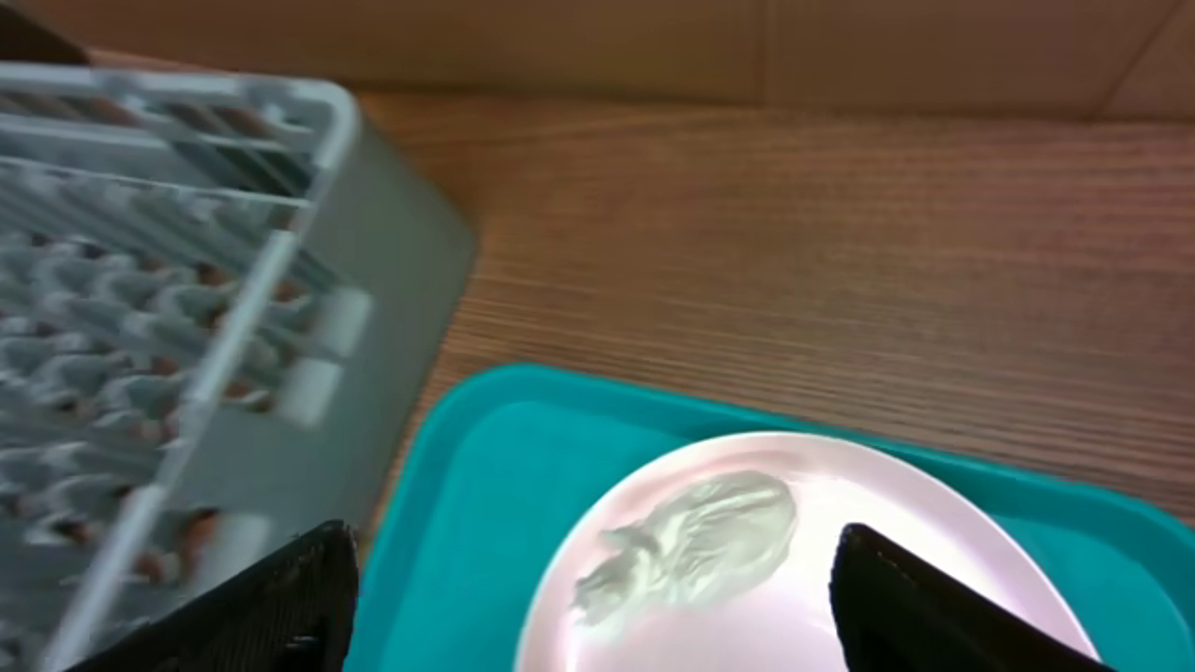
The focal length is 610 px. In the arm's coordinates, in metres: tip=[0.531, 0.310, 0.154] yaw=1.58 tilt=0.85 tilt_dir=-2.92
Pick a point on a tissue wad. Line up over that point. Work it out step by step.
Tissue wad: at (691, 544)
Going straight down, the gripper lands at: (679, 576)
Offset right in the picture ~ 0.005 m
Offset up in the picture ~ 0.010 m
Picture right, in the arm's axes = (cos(yaw), sin(yaw)) = (cos(1.58), sin(1.58)) = (-0.009, 1.000)
Picture up, in the arm's axes = (-sin(yaw), cos(yaw)) = (-1.000, -0.009)
Move = offset right * picture right + offset up * picture up = 0.005 * (-0.009, 1.000) + 0.010 * (-1.000, -0.009) = (-0.010, 0.005) m
Goal = tip + move = (0.531, 0.310) + (-0.010, 0.005) = (0.521, 0.315) m
Length of the move = sqrt((-0.010)**2 + 0.005**2) = 0.011 m
Lined up to begin with (within 0.02 m)? 0.011 < 0.02, so yes
